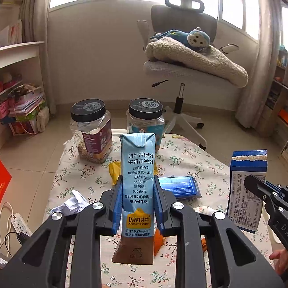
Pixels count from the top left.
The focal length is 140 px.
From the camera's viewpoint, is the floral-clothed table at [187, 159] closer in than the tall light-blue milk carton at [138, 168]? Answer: No.
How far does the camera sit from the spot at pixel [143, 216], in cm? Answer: Around 9.6 cm.
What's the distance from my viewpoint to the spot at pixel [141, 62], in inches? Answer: That's 39.9 in.
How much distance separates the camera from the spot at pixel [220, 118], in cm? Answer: The depth is 134.4 cm.
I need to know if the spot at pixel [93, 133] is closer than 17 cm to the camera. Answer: No.
